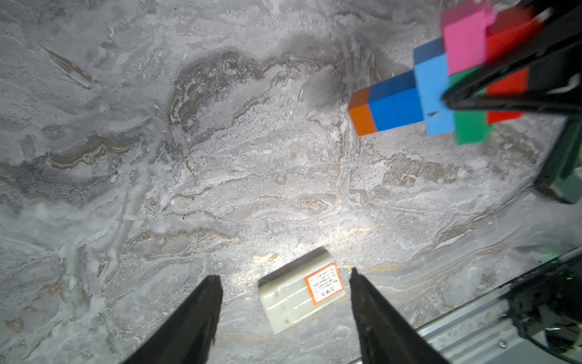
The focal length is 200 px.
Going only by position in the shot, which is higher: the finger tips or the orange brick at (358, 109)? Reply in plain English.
In the shot, the orange brick at (358, 109) appears higher than the finger tips.
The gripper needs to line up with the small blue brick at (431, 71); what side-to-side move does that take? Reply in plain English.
Should be 11.3 cm right.
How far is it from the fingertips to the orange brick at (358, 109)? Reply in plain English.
Around 16.3 cm, I'd say.
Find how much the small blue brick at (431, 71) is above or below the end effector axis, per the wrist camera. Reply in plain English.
Jog 8.2 cm up.
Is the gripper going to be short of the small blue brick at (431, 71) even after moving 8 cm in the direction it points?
yes
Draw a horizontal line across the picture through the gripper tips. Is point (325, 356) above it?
No.
